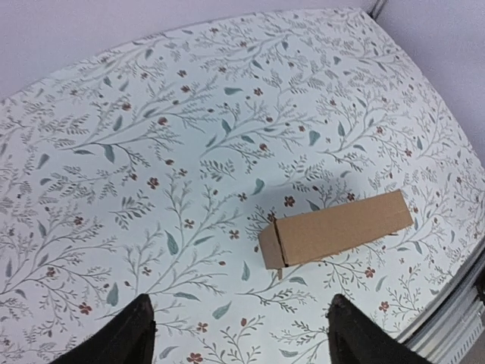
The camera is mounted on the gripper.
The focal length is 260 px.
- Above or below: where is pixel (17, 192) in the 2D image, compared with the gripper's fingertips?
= Above.
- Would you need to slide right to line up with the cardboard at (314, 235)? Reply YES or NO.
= YES.
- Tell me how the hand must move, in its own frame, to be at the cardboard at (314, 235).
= 7.8 cm to the right, then 8.1 cm down, then 15.3 cm forward.
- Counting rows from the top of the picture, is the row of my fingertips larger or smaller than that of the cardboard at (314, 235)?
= Larger.
